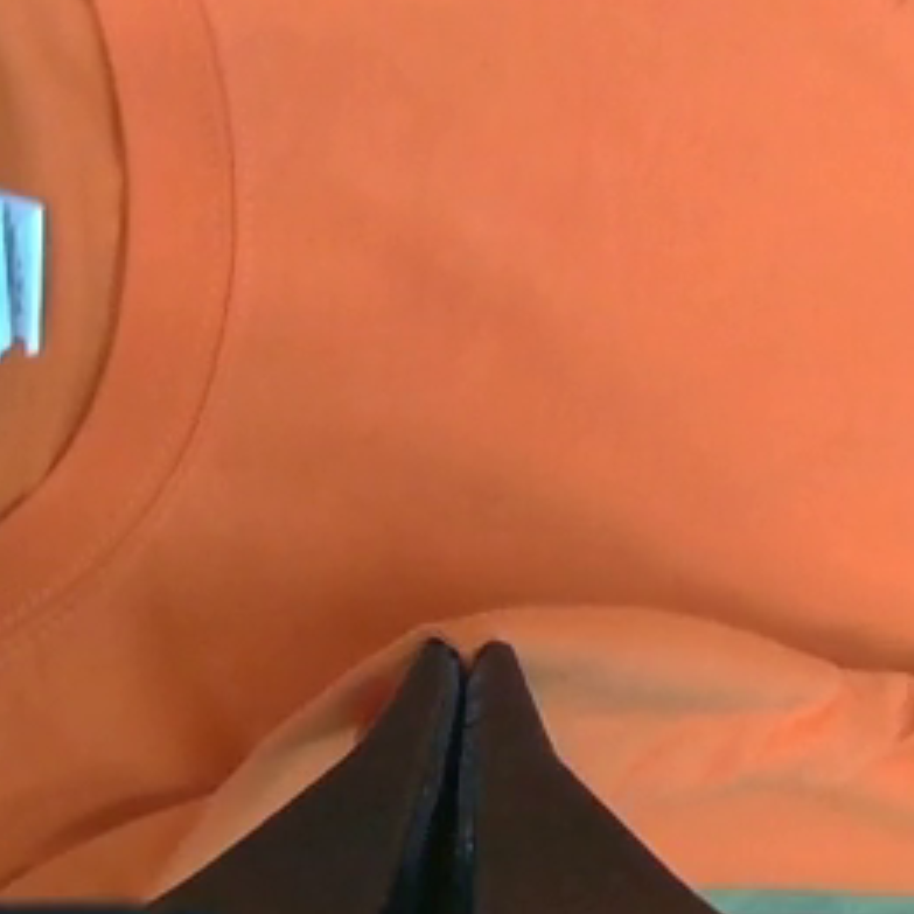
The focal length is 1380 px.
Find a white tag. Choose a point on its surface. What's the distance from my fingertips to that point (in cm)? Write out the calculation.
Where the fingertips would meet: at (465, 666), depth: about 14.9 cm
White tag: at (5, 222), depth: about 25.6 cm
Forward = object depth - fingertip depth = 25.6 - 14.9 = 10.7 cm
Right of the fingertips: about -9.1 cm
Down from the fingertips: about -7.0 cm
Straight-line distance = sqrt(forward^2 + right^2 + down^2) = sqrt(10.7^2 + (-9.1)^2 + (-7.0)^2) = 15.7 cm
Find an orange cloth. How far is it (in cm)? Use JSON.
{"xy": [884, 197], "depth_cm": 32.6}
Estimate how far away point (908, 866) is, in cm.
35.7
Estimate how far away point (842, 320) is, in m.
0.328
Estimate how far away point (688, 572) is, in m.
0.326
